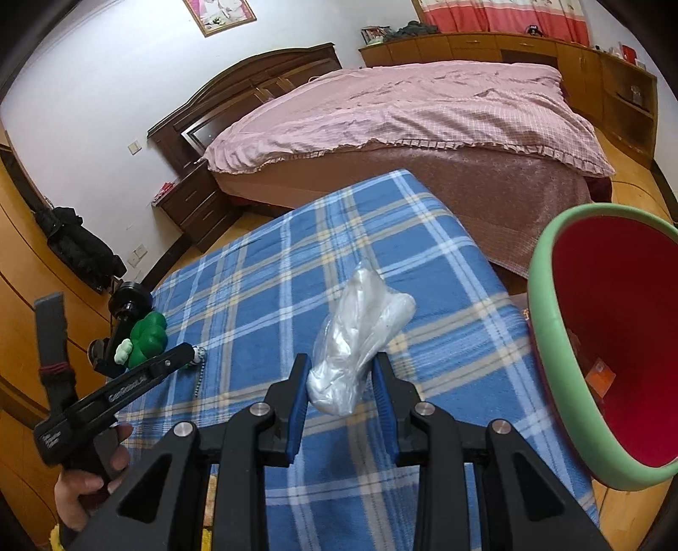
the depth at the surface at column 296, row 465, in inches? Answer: 5.6 inches.
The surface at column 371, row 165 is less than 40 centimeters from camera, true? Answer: no
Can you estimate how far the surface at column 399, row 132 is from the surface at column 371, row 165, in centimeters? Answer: ~13.1 centimeters
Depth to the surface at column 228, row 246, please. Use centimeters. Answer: Looks like 35.1 centimeters.
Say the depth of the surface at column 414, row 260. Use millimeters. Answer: 209 millimeters or so.
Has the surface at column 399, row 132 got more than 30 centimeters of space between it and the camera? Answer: yes
